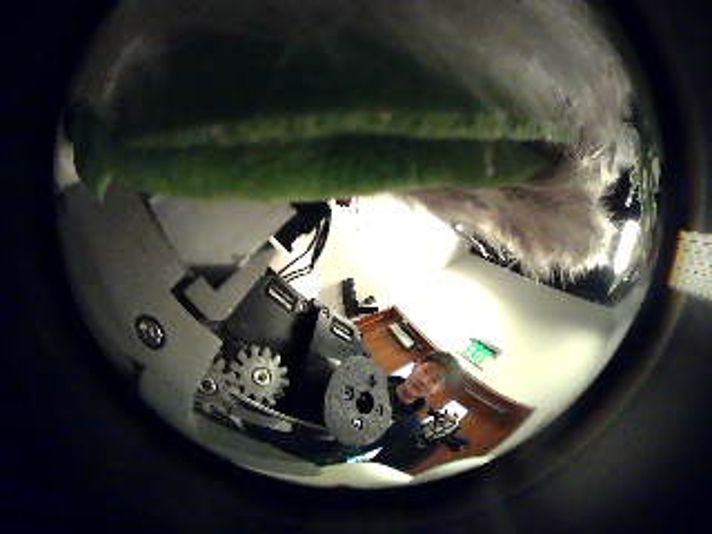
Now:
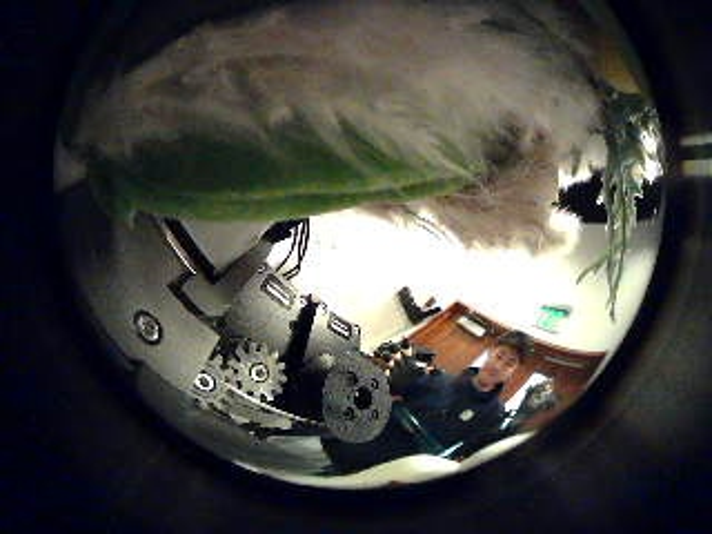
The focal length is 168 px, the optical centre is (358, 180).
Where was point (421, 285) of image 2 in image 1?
[365, 282]
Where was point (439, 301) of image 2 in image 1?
[378, 302]
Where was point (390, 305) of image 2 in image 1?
[330, 292]
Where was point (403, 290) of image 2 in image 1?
[347, 280]
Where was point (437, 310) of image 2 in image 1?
[374, 309]
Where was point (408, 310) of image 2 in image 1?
[346, 301]
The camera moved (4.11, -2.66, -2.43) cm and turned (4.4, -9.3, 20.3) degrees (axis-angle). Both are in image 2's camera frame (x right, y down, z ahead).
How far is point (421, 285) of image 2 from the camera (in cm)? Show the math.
Match in image 1: (365, 282)
Lens distortion: too large to triangulate
Depth by eye ≈ 118.2 cm
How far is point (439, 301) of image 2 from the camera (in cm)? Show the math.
Match in image 1: (378, 302)
Lens distortion: too large to triangulate
Depth by eye ≈ 116.6 cm
